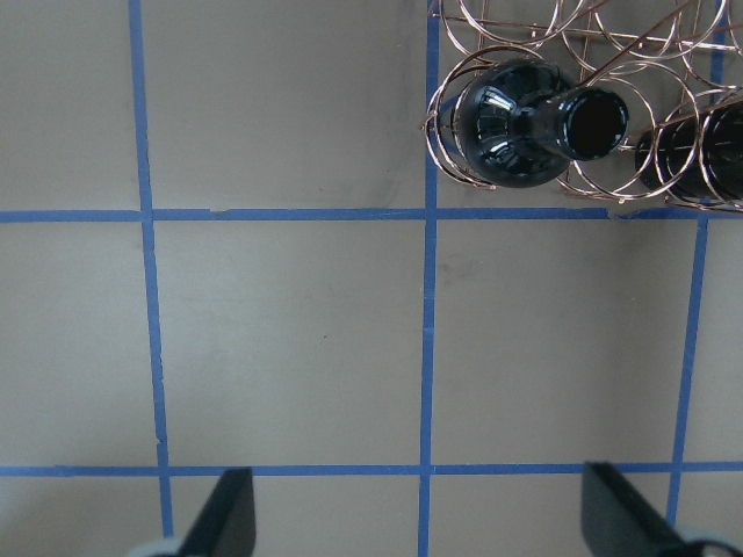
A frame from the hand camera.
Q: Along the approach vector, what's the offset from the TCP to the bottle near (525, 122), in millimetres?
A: 109 millimetres.
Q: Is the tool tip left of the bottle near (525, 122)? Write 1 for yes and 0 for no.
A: 1
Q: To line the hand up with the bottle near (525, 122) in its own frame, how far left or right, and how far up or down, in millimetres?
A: Right: 60 millimetres; up: 124 millimetres.
